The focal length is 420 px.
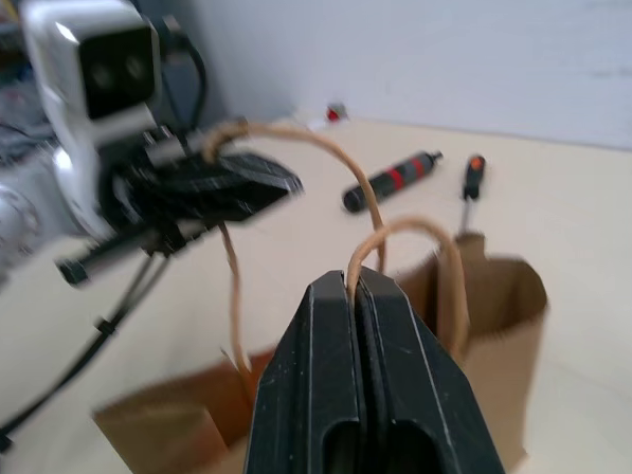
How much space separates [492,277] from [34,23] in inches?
8.57

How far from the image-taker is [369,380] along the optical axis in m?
0.063

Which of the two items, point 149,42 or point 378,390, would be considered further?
point 149,42

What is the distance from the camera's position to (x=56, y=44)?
0.548 ft

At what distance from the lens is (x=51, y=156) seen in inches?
8.70

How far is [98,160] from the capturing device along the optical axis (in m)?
0.202

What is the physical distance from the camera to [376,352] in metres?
0.067

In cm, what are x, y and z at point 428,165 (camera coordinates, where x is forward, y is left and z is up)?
(57.7, -15.5, 9.9)

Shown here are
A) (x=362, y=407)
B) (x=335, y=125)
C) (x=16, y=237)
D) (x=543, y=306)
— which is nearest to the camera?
(x=362, y=407)

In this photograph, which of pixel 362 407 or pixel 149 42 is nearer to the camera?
pixel 362 407

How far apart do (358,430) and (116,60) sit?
189mm

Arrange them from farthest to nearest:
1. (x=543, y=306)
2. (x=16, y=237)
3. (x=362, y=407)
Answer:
(x=16, y=237)
(x=543, y=306)
(x=362, y=407)

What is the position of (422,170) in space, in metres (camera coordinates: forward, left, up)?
(0.574, -0.147, 0.091)

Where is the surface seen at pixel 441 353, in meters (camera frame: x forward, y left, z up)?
(0.067, -0.020, -0.019)

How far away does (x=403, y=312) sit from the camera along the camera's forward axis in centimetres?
7.5

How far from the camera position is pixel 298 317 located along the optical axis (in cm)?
7.6

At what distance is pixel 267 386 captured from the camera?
63 millimetres

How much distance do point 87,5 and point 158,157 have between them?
6.9 cm

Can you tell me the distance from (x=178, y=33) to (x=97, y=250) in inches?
4.69

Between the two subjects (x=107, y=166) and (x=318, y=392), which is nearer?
(x=318, y=392)

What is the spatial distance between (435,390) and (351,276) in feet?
0.106

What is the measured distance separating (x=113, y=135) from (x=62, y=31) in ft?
0.161

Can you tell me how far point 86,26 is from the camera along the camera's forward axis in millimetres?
169
